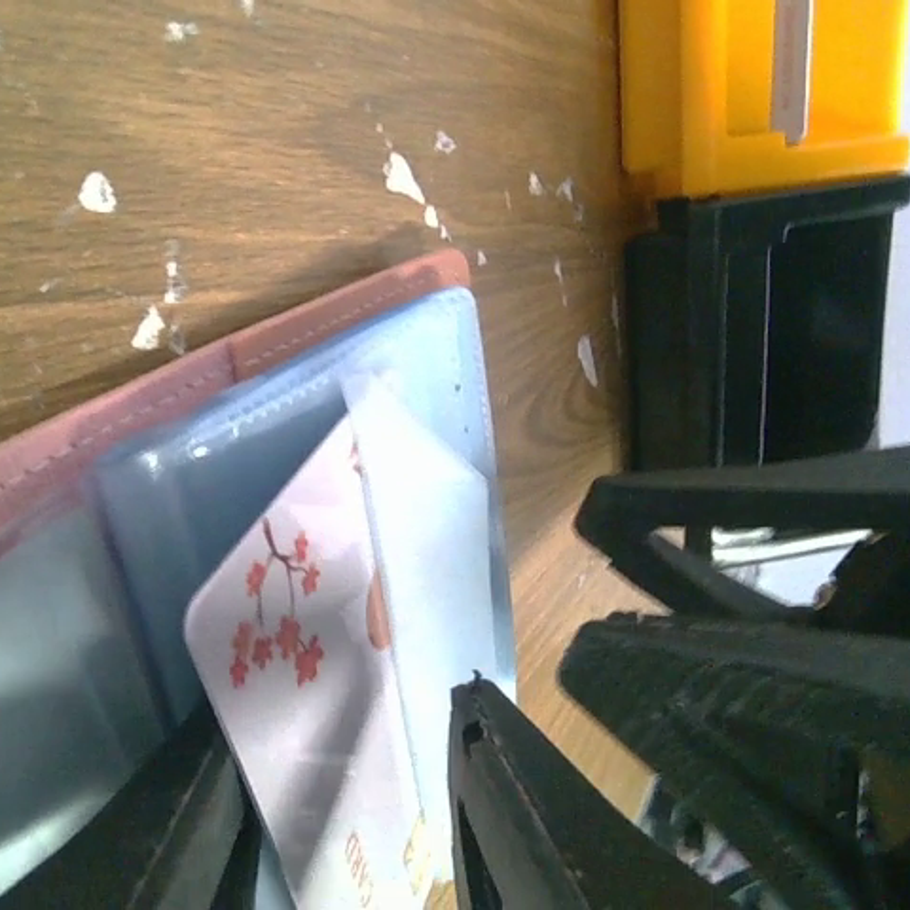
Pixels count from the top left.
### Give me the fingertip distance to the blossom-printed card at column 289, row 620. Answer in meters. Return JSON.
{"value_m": 0.020}

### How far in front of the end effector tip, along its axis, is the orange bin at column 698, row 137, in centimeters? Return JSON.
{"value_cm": 15.8}

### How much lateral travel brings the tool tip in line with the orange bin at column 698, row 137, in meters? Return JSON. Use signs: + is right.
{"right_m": 0.099}

